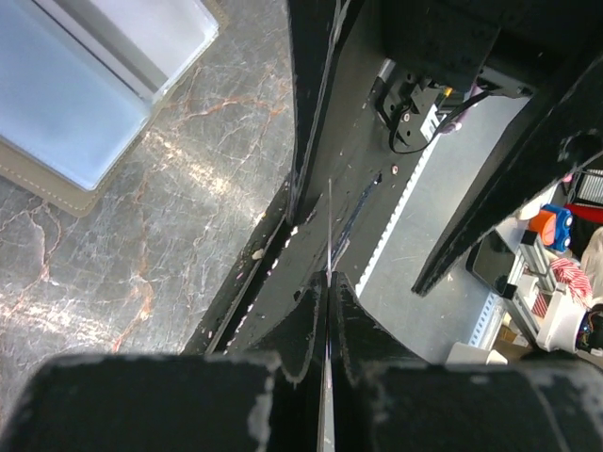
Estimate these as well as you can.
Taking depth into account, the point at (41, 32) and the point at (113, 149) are 6.4 centimeters apart.
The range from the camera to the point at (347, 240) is 40.2 centimeters.
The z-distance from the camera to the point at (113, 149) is 23.6 centimeters.
